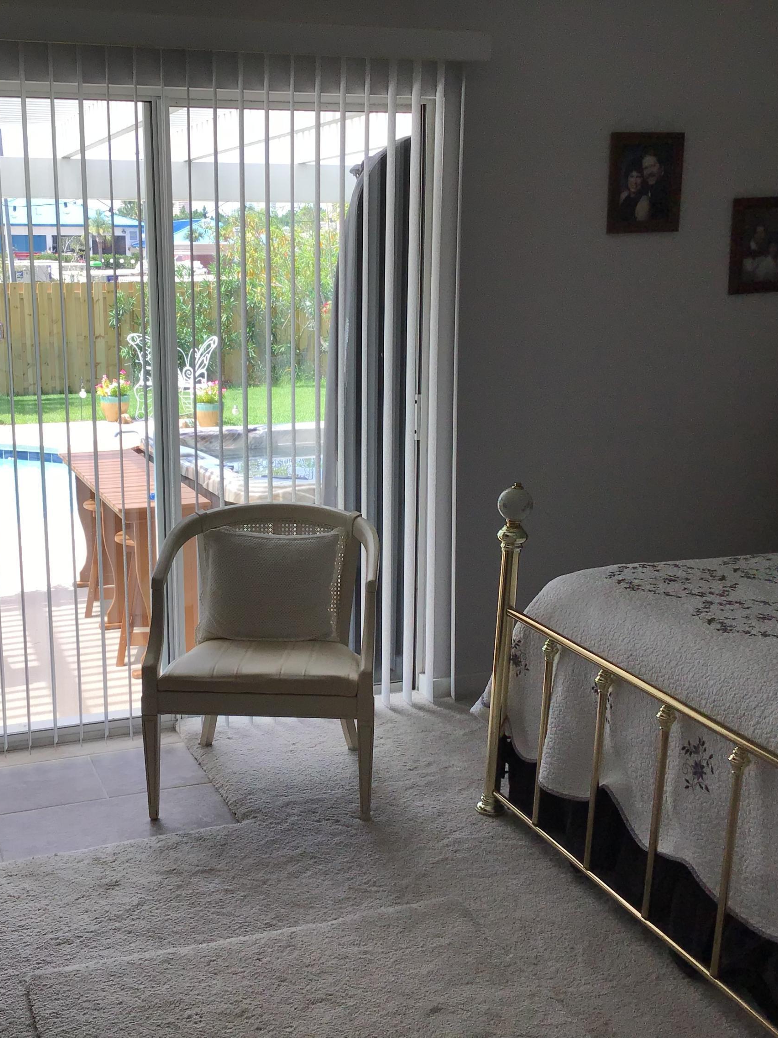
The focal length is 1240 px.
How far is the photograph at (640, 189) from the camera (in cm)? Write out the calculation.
Opposite edges: (644, 131), (644, 233)
Physical size ≈ 32.9 cm
Size in the image = 233 - 131 = 102 px
Distance from the camera = focal length * physical size / size in the image = 1240 * 32.9 / 102 = 400.0 cm
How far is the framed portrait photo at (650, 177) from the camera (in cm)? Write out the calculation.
Opposite edges: (644, 132), (644, 233)
Physical size ≈ 32.8 cm
Size in the image = 233 - 132 = 101 px
Distance from the camera = focal length * physical size / size in the image = 1240 * 32.8 / 101 = 402.7 cm
